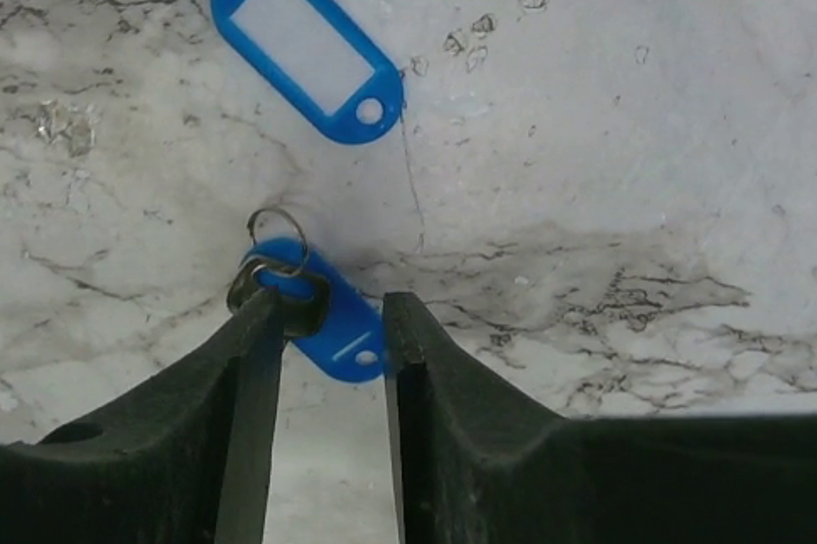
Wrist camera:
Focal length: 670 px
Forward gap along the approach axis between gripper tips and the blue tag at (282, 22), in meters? 0.040 m
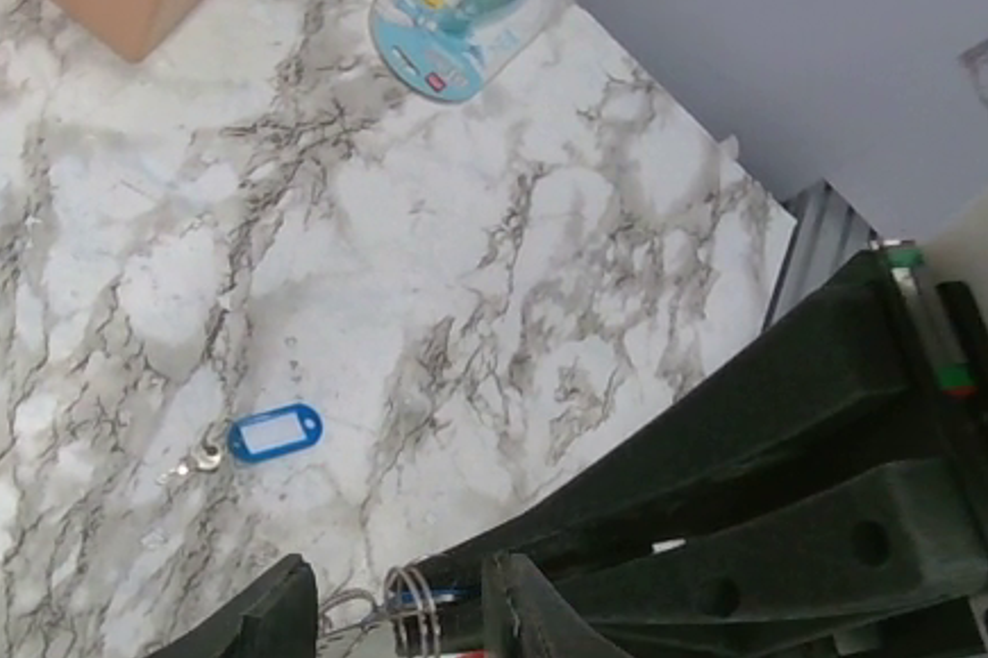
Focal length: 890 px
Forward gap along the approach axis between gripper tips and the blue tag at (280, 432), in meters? 0.205 m
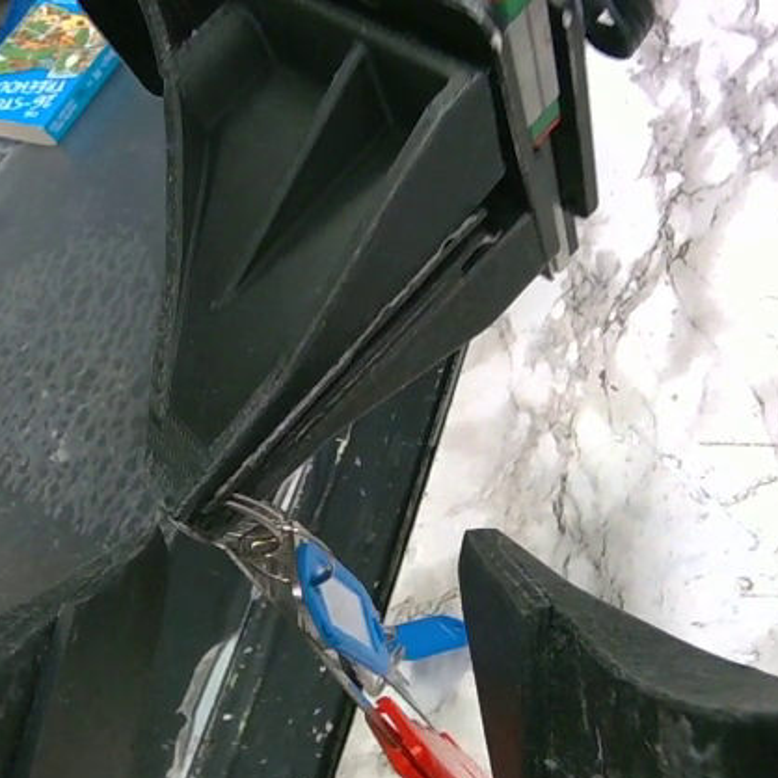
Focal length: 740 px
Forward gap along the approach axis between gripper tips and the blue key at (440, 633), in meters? 0.059 m
